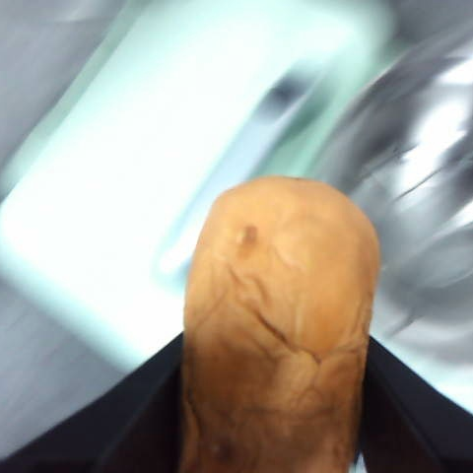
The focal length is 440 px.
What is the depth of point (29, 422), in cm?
35.7
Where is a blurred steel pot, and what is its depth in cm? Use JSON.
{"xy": [466, 218], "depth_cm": 23.6}
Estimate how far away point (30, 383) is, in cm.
36.3
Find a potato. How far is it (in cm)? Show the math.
Location: (279, 315)
Edges: (184, 322), (367, 330)
Size in pixels = √((367 - 184)² + (330 - 322)²) = 183 px
Real size ≈ 4.1 cm
Depth = focal length × real size / size in pixels = 440 × 4.1 / 183 = 9.9 cm
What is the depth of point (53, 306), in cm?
30.7
